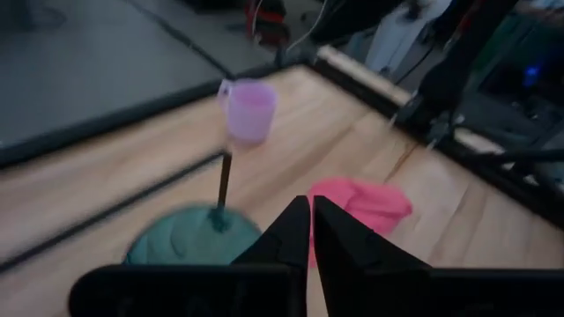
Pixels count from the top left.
Between the lilac mug seen at <248, 109> and point <135, 63>, the one closer to the camera is the lilac mug seen at <248, 109>.
Between point <83, 235> and point <64, 106>, the one closer to the camera is point <83, 235>.
Between point <378, 58> and point <462, 195>, the one closer to the camera is point <462, 195>.
Between point <73, 125> and point <168, 32>, the one closer to the camera is point <73, 125>.
